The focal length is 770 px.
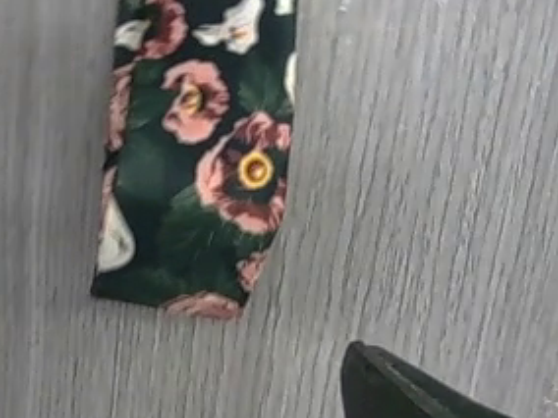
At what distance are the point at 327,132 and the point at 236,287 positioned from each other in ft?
0.17

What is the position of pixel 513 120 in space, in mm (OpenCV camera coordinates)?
(56, -21, 198)

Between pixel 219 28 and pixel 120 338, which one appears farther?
pixel 120 338

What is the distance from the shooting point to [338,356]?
0.20m

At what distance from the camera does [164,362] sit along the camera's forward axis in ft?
0.66

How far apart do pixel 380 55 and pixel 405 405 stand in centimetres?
10.0

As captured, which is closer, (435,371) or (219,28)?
(219,28)

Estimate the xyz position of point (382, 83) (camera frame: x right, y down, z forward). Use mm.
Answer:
(24, -30, 192)

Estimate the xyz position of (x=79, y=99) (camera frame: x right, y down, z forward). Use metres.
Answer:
(-0.048, -0.027, 0.185)

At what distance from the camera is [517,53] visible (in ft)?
0.64

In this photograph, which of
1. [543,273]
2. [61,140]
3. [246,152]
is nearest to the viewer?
[246,152]

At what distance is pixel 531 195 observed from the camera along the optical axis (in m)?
0.20

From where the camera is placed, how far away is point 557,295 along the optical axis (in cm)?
20.8

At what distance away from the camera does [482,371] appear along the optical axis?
210mm

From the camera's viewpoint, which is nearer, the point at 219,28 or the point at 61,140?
the point at 219,28

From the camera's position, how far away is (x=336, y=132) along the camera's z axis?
19.3cm

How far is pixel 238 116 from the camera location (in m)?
0.16

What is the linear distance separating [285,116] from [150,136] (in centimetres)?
2.8

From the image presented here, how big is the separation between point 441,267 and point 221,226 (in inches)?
2.84

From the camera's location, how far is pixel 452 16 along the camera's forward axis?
19.1cm

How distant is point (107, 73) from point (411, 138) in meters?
0.07

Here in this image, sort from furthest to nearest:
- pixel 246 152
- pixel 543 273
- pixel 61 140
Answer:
pixel 543 273 > pixel 61 140 > pixel 246 152
